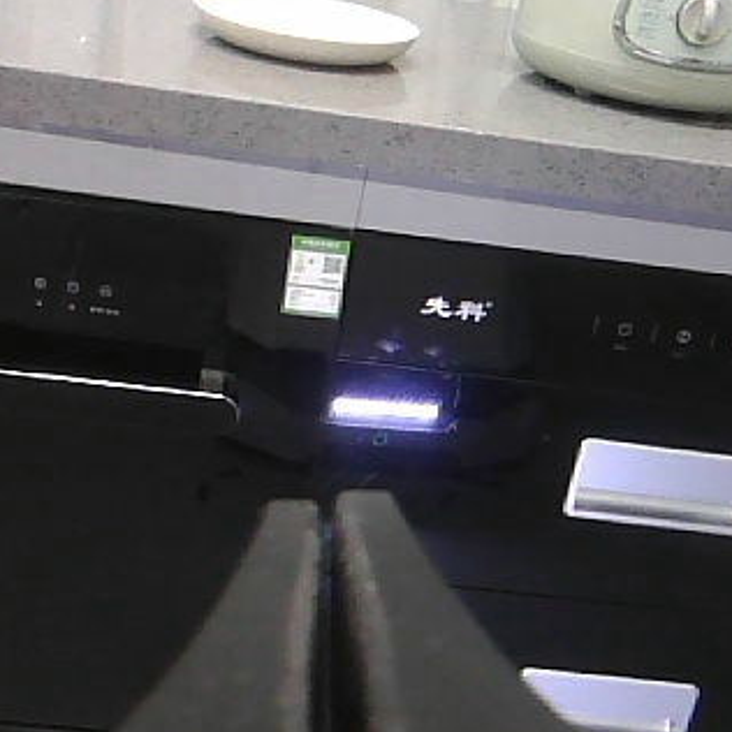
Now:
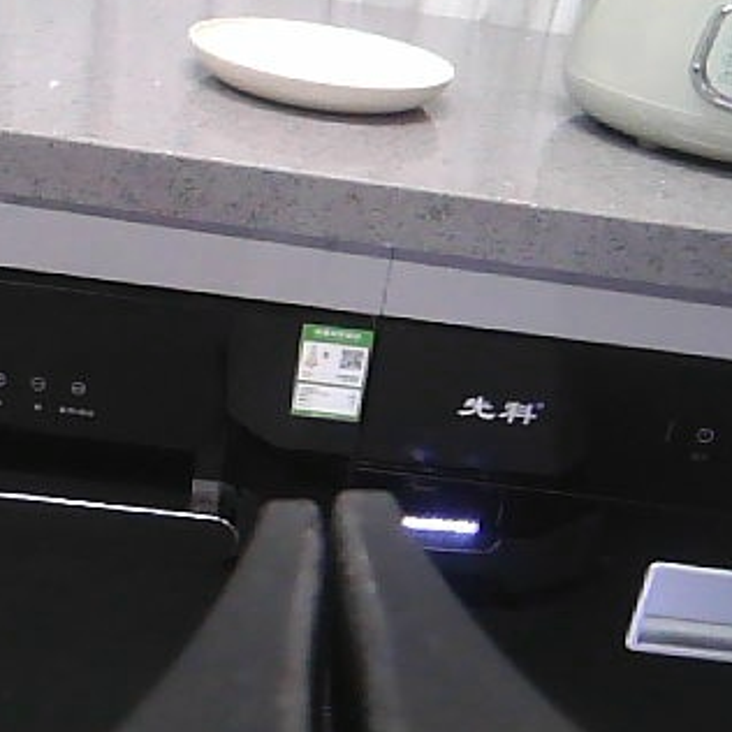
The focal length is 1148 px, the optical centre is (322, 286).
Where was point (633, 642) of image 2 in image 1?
[570, 510]
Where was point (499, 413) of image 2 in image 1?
[454, 311]
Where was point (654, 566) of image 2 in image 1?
[586, 442]
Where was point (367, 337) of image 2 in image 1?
[344, 246]
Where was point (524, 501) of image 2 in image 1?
[476, 387]
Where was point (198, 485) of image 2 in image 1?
[206, 373]
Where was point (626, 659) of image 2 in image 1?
[565, 524]
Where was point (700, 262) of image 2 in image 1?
[616, 180]
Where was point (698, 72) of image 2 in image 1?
[619, 29]
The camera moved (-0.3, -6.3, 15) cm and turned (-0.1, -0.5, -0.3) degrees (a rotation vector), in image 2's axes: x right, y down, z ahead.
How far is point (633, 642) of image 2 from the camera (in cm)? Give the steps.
Match in image 1: (570, 510)
Lens distortion: small
Without the rotation = (570, 510) rotated by (0.1, 0.5, 0.3) degrees = (579, 510)
Disparity in y = 510 - 642 = -132 px
Pixels from centre = 510 - 286 = 224 px
Depth = (focal length * move down - pixels from centre * move ahead) / disparity = (1148 * (-6.3) - 224 * 15) / (-132) = (-7232.4 - 3360) / (-132) = -10592.4 / (-132) = 80.2 cm
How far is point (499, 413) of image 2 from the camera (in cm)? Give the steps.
Match in image 1: (454, 311)
Lens distortion: small
Without the rotation = (454, 311) rotated by (0.1, 0.5, 0.3) degrees = (464, 310)
Disparity in y = 310 - 413 = -103 px
Pixels from centre = 310 - 286 = 24 px
Depth = (focal length * move down - pixels from centre * move ahead) / disparity = (1148 * (-6.3) - 24 * 15) / (-103) = (-7232.4 - 360) / (-103) = -7592.4 / (-103) = 73.7 cm
